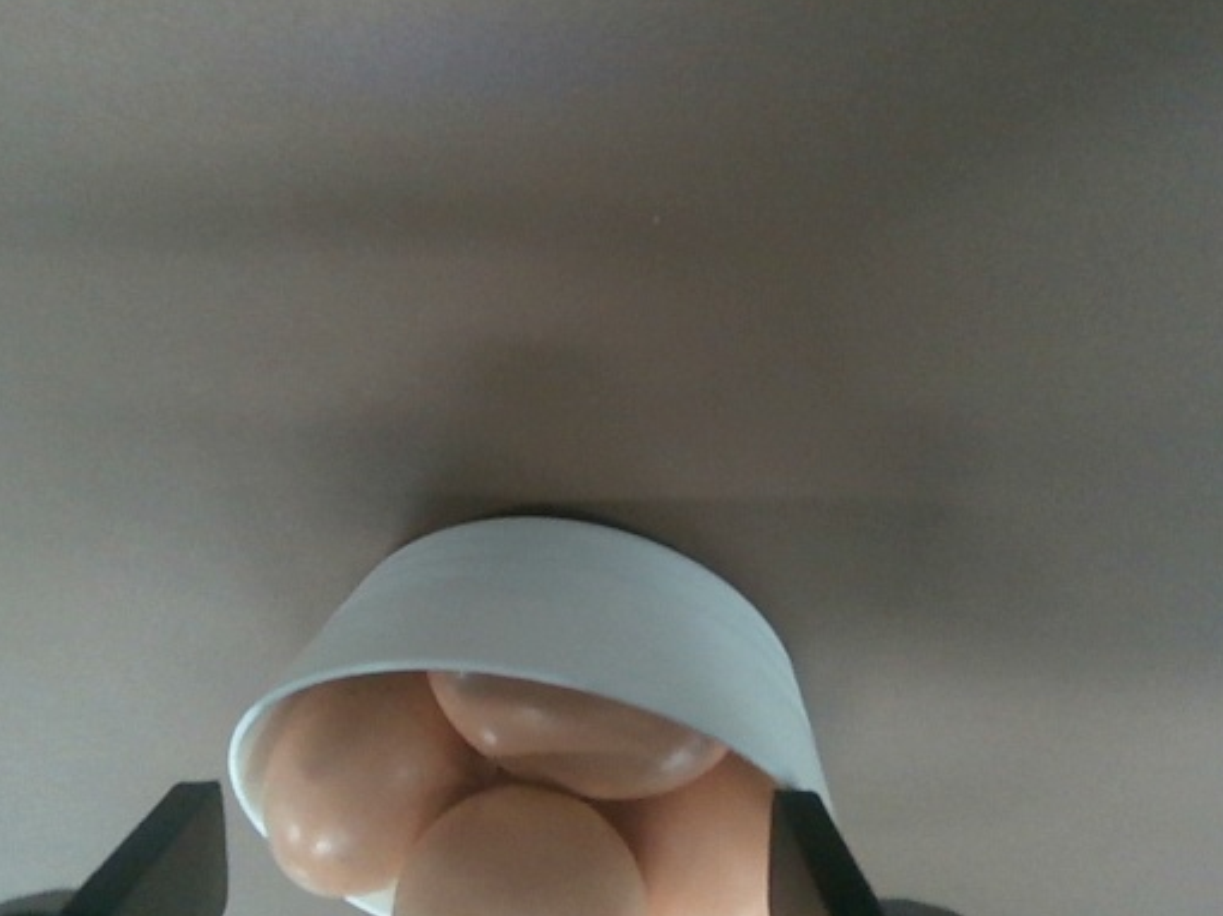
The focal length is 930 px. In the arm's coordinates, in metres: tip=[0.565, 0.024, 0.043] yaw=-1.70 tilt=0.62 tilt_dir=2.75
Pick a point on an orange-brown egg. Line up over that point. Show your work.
Orange-brown egg: pixel (521, 900)
Going straight down, the gripper lands at: (506, 809)
Error right in the picture ≈ 0.007 m
Error up in the picture ≈ 0.006 m (measured parallel to the ground, though from here the point appears below the landing spot)
Picture right, in the arm's axes = (cos(yaw), sin(yaw)) = (cos(-1.70), sin(-1.70)) = (-0.129, -0.992)
Picture up, in the arm's axes = (-sin(yaw), cos(yaw)) = (0.992, -0.129)
Move = error right × picture right + error up × picture up = 0.007 × (-0.129, -0.992) + 0.006 × (0.992, -0.129) = (0.005, -0.008) m
Goal = tip + move = (0.565, 0.024) + (0.005, -0.008) = (0.570, 0.016) m
Length of the move = √(0.005² + (-0.008)²) = 0.009 m
Lined up to begin with (within 0.02 m)? 0.009 < 0.02, so yes
